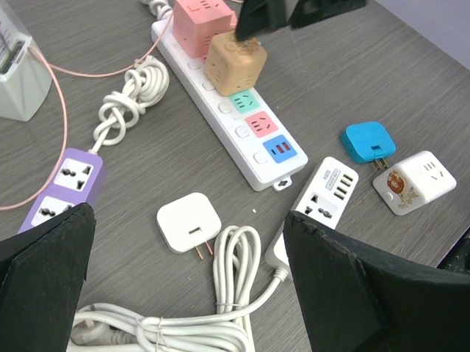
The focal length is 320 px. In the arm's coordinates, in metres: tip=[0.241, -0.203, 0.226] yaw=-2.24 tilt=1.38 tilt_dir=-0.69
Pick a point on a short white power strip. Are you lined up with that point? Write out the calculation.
Short white power strip: pixel (322, 202)
Spot straight below the gripper: (167, 291)
Gap right in the picture ≈ 0.177 m
Gap up in the picture ≈ 0.098 m
Picture right, in the arm's axes = (cos(yaw), sin(yaw)) = (cos(-2.24), sin(-2.24)) = (-0.620, -0.784)
Picture up, in the arm's axes = (-sin(yaw), cos(yaw)) = (0.784, -0.620)
Move = gap right * picture right + gap up * picture up = 0.177 * (-0.620, -0.784) + 0.098 * (0.784, -0.620) = (-0.033, -0.200) m
Goal = tip + move = (0.241, -0.203) + (-0.033, -0.200) = (0.208, -0.403) m
Distance to move = sqrt((-0.033)^2 + (-0.200)^2) = 0.203 m
Lined up (within 0.02 m)? 0.203 >= 0.02, so no
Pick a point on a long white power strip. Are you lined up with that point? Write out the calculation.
Long white power strip: pixel (263, 148)
Spot straight below the gripper: (167, 291)
Gap right in the picture ≈ 0.111 m
Gap up in the picture ≈ 0.167 m
Picture right, in the arm's axes = (cos(yaw), sin(yaw)) = (cos(-2.24), sin(-2.24)) = (-0.620, -0.784)
Picture up, in the arm's axes = (-sin(yaw), cos(yaw)) = (0.784, -0.620)
Move = gap right * picture right + gap up * picture up = 0.111 * (-0.620, -0.784) + 0.167 * (0.784, -0.620) = (0.062, -0.191) m
Goal = tip + move = (0.241, -0.203) + (0.062, -0.191) = (0.303, -0.394) m
Distance to move = sqrt(0.062^2 + (-0.191)^2) = 0.201 m
Lined up (within 0.02 m)? 0.201 >= 0.02, so no
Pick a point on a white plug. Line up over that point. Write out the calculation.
White plug: pixel (416, 180)
Spot straight below the gripper: (167, 291)
Gap right in the picture ≈ 0.287 m
Gap up in the picture ≈ 0.119 m
Picture right, in the arm's axes = (cos(yaw), sin(yaw)) = (cos(-2.24), sin(-2.24)) = (-0.620, -0.784)
Picture up, in the arm's axes = (-sin(yaw), cos(yaw)) = (0.784, -0.620)
Move = gap right * picture right + gap up * picture up = 0.287 * (-0.620, -0.784) + 0.119 * (0.784, -0.620) = (-0.085, -0.299) m
Goal = tip + move = (0.241, -0.203) + (-0.085, -0.299) = (0.156, -0.502) m
Distance to move = sqrt((-0.085)^2 + (-0.299)^2) = 0.311 m
Lined up before moving (within 0.02 m)? 0.311 >= 0.02, so no
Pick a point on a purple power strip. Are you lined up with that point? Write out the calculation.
Purple power strip: pixel (75, 186)
Spot straight below the gripper: (167, 291)
Gap right in the picture ≈ -0.106 m
Gap up in the picture ≈ 0.101 m
Picture right, in the arm's axes = (cos(yaw), sin(yaw)) = (cos(-2.24), sin(-2.24)) = (-0.620, -0.784)
Picture up, in the arm's axes = (-sin(yaw), cos(yaw)) = (0.784, -0.620)
Move = gap right * picture right + gap up * picture up = -0.106 * (-0.620, -0.784) + 0.101 * (0.784, -0.620) = (0.145, 0.020) m
Goal = tip + move = (0.241, -0.203) + (0.145, 0.020) = (0.386, -0.183) m
Distance to move = sqrt(0.145^2 + 0.020^2) = 0.146 m
Lined up (within 0.02 m)? 0.146 >= 0.02, so no
